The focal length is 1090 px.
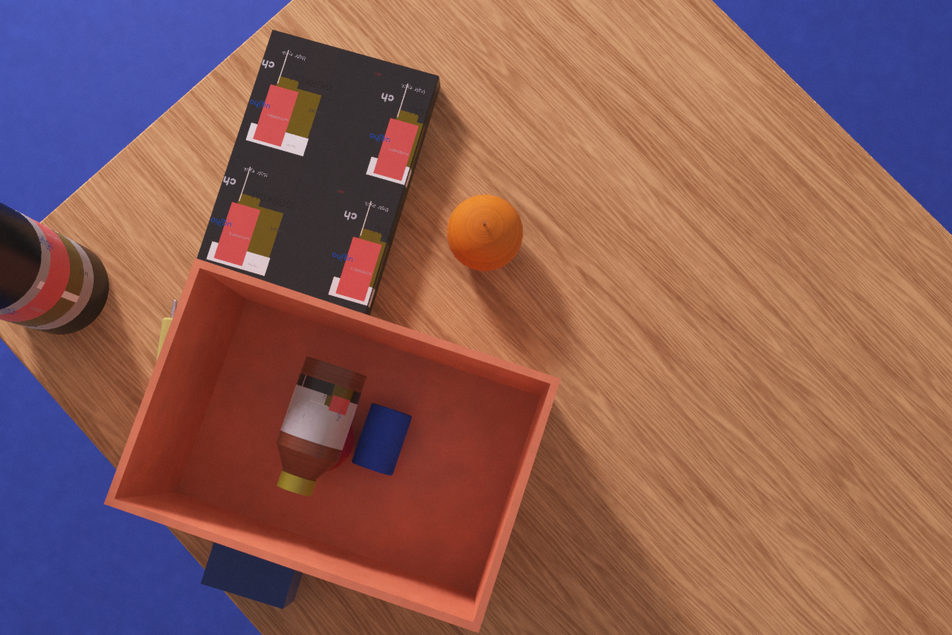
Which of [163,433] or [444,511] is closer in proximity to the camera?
[163,433]

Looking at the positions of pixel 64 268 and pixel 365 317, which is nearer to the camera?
pixel 365 317

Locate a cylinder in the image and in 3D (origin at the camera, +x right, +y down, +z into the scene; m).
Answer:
(381, 439), at (-0.083, 0.108, 0.958)

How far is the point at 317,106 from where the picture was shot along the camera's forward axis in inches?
39.80

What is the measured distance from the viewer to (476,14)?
3.450ft

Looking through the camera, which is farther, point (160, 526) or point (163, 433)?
point (160, 526)

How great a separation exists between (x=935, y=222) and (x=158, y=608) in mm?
1327

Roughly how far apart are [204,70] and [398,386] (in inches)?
42.61

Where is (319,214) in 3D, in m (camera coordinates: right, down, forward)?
(-0.144, -0.094, 0.998)

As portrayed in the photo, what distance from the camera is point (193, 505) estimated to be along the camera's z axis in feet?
3.072

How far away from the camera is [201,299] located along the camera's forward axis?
0.879 m

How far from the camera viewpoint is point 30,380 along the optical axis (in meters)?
1.815

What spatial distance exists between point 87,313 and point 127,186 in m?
0.130

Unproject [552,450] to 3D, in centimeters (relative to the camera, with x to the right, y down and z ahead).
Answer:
(7.0, 12.2, 99.6)

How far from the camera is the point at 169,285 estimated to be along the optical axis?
1.021 m

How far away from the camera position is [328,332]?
1.010 meters

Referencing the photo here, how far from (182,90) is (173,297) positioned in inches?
37.86

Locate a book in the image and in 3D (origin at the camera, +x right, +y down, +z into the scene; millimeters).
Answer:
(320,170), at (-143, -135, 1003)

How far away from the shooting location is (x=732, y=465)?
0.992 metres
